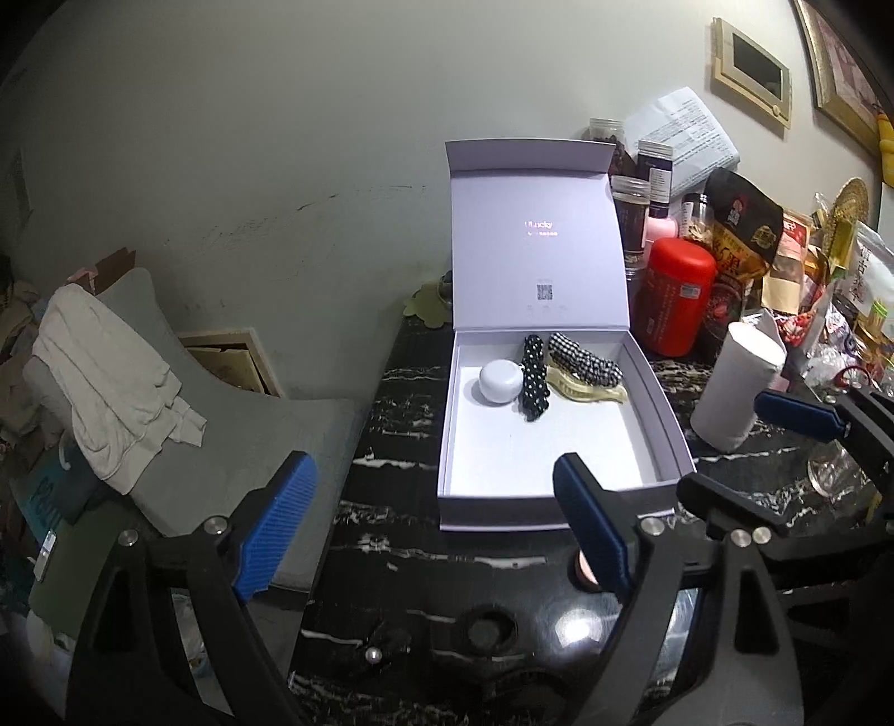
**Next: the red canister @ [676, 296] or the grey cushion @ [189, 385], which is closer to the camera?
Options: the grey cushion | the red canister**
the red canister

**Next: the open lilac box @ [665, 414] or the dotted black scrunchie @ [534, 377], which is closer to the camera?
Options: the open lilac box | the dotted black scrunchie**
the open lilac box

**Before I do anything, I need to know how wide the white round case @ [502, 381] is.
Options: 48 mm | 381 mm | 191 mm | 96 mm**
48 mm

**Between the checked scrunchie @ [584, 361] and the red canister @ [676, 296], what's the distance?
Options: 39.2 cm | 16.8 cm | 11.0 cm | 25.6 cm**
16.8 cm

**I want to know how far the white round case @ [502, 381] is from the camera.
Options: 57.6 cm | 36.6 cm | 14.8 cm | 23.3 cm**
36.6 cm

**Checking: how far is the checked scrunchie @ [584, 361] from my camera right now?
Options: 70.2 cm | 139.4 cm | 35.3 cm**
35.3 cm

